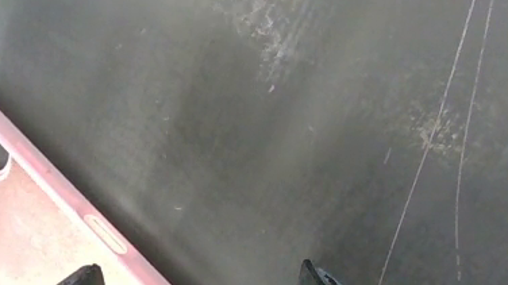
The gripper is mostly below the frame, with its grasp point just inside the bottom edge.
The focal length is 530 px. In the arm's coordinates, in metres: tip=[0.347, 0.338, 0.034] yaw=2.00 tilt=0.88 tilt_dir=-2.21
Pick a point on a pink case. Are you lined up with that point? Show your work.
Pink case: at (6, 231)
Going straight down, the gripper lands at: (231, 264)
Gap right in the picture ≈ -0.101 m
Gap up in the picture ≈ 0.001 m
Picture right, in the arm's axes = (cos(yaw), sin(yaw)) = (cos(2.00), sin(2.00)) = (-0.416, 0.909)
Picture up, in the arm's axes = (-sin(yaw), cos(yaw)) = (-0.909, -0.416)
Move = gap right * picture right + gap up * picture up = -0.101 * (-0.416, 0.909) + 0.001 * (-0.909, -0.416) = (0.041, -0.092) m
Target = tip + move = (0.347, 0.338) + (0.041, -0.092) = (0.388, 0.246) m
Length of the move = sqrt(0.041^2 + (-0.092)^2) = 0.101 m
Lined up (within 0.02 m)? 0.101 >= 0.02, so no
